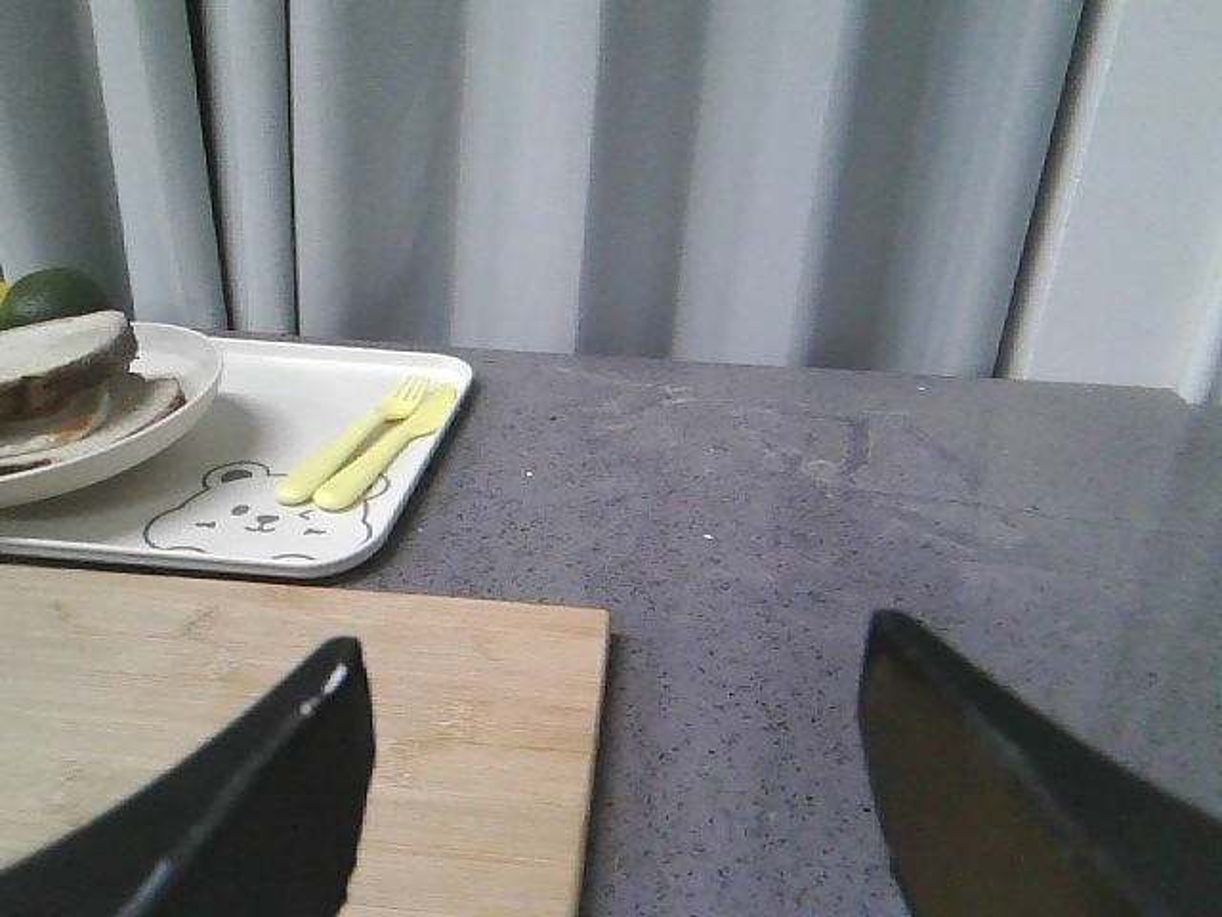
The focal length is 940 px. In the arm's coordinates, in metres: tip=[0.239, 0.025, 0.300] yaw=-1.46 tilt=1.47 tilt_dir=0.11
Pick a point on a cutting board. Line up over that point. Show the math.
Cutting board: pixel (125, 667)
Spot straight below the gripper: below the picture
Error right in the picture ≈ -0.195 m
Error up in the picture ≈ 0.207 m
Picture right, in the arm's axes = (cos(yaw), sin(yaw)) = (cos(-1.46), sin(-1.46)) = (0.111, -0.994)
Picture up, in the arm's axes = (-sin(yaw), cos(yaw)) = (0.994, 0.111)
Move = error right · picture right + error up · picture up = -0.195 · (0.111, -0.994) + 0.207 · (0.994, 0.111) = (0.184, 0.217) m
Target = tip + move = (0.239, 0.025) + (0.184, 0.217) = (0.423, 0.242) m
Distance to move = √(0.184² + 0.217²) = 0.285 m
Lined up already (within 0.02 m)? 0.285 ≥ 0.02, so no
